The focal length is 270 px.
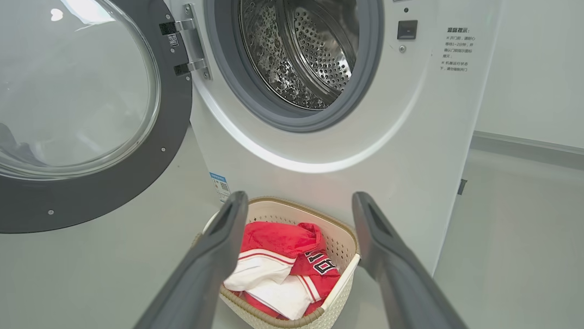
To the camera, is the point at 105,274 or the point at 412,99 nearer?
the point at 412,99

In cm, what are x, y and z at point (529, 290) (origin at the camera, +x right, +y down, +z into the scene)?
(47.7, 24.8, 49.0)

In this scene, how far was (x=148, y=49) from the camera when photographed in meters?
0.496

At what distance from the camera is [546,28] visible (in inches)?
27.86

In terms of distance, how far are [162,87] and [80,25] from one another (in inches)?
5.95

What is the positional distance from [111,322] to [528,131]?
1.248 m

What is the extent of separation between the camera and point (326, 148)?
1.649ft

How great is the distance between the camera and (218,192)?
0.771 metres

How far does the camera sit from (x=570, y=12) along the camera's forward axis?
668 millimetres

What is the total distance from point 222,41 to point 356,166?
0.354 meters

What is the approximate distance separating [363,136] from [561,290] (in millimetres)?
510

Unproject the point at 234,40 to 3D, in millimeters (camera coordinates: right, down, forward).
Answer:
(-117, -251, 568)

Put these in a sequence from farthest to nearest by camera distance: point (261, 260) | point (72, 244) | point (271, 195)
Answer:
point (72, 244)
point (271, 195)
point (261, 260)

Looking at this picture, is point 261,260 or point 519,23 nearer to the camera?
point 261,260

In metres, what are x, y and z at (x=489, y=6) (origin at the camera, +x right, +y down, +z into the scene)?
(0.208, -0.167, 0.292)

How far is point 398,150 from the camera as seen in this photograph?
0.411 metres

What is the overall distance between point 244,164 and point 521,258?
2.166 ft

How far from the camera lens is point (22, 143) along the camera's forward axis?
14.78 inches

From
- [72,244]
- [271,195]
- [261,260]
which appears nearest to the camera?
[261,260]

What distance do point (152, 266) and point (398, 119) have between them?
67.5cm

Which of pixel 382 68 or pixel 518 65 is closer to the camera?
pixel 382 68

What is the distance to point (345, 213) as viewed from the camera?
0.526 meters

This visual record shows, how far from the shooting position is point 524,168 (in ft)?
2.772
